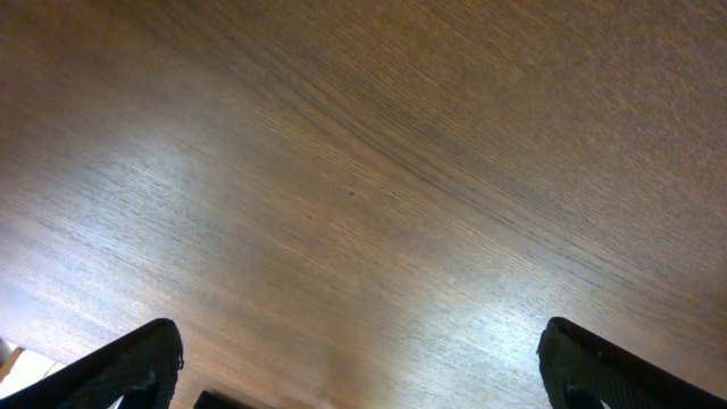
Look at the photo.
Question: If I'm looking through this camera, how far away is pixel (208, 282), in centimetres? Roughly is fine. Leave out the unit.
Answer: 32

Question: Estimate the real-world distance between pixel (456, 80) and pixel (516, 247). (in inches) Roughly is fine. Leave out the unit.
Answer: 5

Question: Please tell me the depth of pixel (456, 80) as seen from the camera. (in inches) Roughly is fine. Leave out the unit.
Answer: 9

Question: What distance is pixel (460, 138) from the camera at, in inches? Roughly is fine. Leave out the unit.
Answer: 10

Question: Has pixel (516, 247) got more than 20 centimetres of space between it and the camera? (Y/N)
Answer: Y

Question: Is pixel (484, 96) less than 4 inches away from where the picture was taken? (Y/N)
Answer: N

